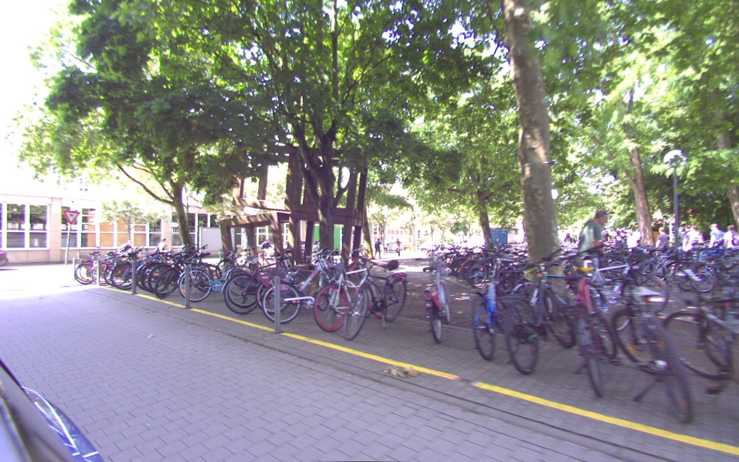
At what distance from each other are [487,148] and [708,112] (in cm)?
551

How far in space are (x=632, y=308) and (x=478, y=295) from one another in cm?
299

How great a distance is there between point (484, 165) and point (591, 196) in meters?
36.6

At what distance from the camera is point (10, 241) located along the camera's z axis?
25.9 m

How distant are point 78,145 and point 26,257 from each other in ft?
70.0

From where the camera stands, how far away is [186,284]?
9204 millimetres

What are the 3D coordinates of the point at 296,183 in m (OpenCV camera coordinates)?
(-2.33, -1.56, 13.26)

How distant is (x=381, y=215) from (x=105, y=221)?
2120 cm

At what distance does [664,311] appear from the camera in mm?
6573

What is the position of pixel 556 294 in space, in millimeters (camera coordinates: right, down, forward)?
(2807, 918, 5588)

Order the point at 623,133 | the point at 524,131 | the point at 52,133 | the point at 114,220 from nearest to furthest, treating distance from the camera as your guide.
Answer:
the point at 524,131
the point at 52,133
the point at 623,133
the point at 114,220

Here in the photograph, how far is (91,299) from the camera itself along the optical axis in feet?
29.7

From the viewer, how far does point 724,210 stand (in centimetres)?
2448

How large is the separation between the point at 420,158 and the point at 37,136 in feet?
42.9

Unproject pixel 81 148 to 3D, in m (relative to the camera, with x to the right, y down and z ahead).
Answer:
(-9.39, -2.61, 12.77)

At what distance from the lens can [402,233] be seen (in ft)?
197

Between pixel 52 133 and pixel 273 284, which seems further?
pixel 52 133

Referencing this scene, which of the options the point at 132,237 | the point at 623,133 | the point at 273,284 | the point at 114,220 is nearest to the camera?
the point at 273,284

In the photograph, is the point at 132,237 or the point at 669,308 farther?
the point at 132,237

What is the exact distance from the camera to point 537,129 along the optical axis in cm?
612

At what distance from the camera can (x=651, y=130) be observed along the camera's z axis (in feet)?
76.6

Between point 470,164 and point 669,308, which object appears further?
point 470,164

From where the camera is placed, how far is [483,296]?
885 centimetres
